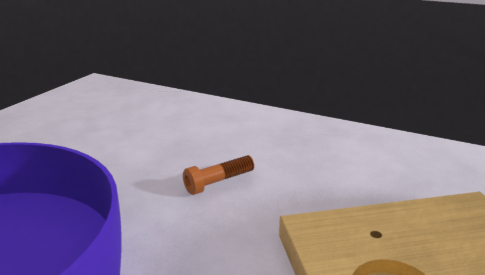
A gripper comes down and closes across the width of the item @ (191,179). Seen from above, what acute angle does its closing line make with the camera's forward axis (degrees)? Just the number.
32
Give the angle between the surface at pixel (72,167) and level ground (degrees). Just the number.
88
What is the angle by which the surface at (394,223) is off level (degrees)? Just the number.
0
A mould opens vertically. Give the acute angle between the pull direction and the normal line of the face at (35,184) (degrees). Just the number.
84
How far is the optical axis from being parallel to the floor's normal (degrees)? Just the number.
64
